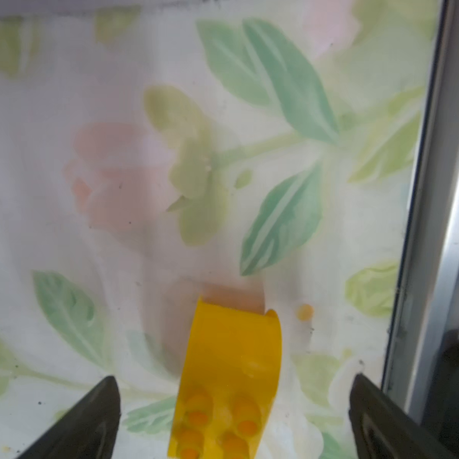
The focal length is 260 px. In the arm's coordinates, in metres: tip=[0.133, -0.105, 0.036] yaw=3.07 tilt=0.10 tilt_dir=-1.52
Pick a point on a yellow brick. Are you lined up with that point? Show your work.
Yellow brick: pixel (234, 349)
Where the gripper would land: (236, 384)
Offset right in the picture ≈ -0.001 m
Offset up in the picture ≈ 0.011 m
Picture right, in the arm's axes = (cos(yaw), sin(yaw)) = (cos(3.07), sin(3.07)) = (-0.997, 0.072)
Picture up, in the arm's axes = (-sin(yaw), cos(yaw)) = (-0.072, -0.997)
Move = offset right × picture right + offset up × picture up = -0.001 × (-0.997, 0.072) + 0.011 × (-0.072, -0.997) = (0.000, -0.011) m
Target = tip + move = (0.133, -0.105) + (0.000, -0.011) = (0.133, -0.116) m
Distance to move = √(0.000² + (-0.011)²) = 0.011 m
Lined up (within 0.02 m)? 0.011 < 0.02, so yes
